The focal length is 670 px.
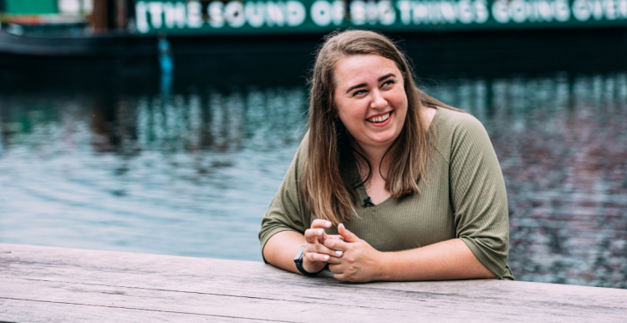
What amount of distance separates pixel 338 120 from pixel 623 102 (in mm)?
12489

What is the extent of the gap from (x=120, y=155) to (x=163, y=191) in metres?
2.56

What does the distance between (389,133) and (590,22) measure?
89.1ft

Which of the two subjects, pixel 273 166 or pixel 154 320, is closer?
pixel 154 320

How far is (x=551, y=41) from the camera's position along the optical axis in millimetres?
26312

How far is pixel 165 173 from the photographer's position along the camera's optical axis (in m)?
8.44

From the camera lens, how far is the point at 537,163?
8258 millimetres

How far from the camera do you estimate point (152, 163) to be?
9117 mm

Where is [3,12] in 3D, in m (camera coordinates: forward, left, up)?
(31.31, 14.58, 6.98)

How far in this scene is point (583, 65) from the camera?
21781mm

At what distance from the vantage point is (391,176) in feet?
6.41

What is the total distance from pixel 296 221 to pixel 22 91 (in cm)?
1976

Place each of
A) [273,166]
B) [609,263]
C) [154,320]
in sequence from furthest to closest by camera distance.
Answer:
1. [273,166]
2. [609,263]
3. [154,320]

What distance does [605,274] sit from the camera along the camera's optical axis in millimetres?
4719

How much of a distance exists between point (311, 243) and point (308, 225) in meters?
0.28

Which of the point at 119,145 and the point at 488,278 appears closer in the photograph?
the point at 488,278

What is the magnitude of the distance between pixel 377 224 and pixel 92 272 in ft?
2.87

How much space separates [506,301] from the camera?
67.2 inches

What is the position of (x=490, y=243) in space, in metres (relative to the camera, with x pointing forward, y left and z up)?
(1.85, -0.49, -0.23)

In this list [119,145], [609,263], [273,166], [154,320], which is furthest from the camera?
[119,145]

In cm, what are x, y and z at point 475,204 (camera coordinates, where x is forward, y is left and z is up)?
(186, -45, -12)

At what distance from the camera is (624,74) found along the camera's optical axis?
18594mm
